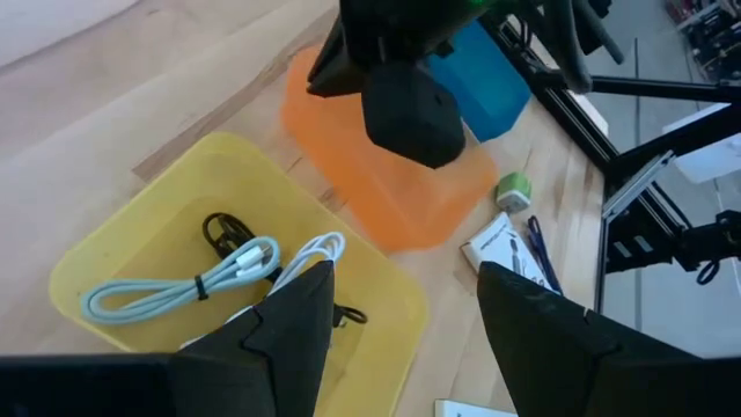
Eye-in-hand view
Operator: Is the orange bin at 412,200 sitting left or right of the yellow bin at 147,244 in the photo?
1: left
2: right
Robot: 2
Operator: The orange bin at 412,200 is the goal; which way does the yellow bin at 147,244 move relative to the camera: farther or closer?
1: farther
2: closer
Robot: 1
